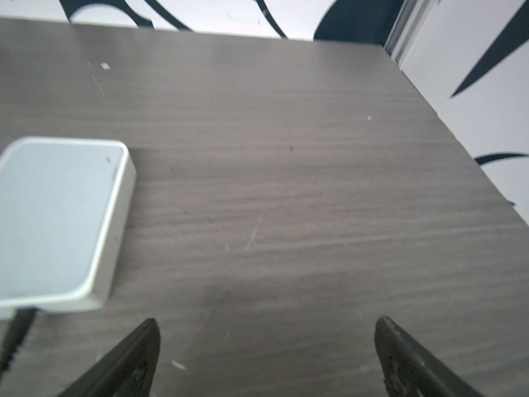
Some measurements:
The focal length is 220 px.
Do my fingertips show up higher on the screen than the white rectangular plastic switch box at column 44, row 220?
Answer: no
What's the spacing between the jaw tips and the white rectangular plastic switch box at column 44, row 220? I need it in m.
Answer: 0.137
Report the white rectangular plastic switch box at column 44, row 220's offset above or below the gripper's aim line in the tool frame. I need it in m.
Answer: up: 0.022
